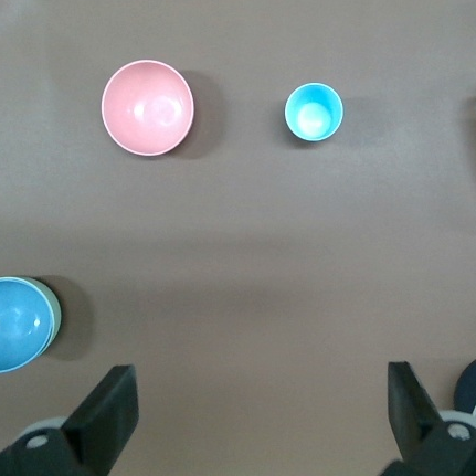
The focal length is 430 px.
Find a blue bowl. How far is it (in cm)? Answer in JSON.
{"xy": [0, 327], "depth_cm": 66.1}
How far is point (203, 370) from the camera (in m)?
0.69
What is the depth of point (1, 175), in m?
0.68
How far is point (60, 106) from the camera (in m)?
0.67
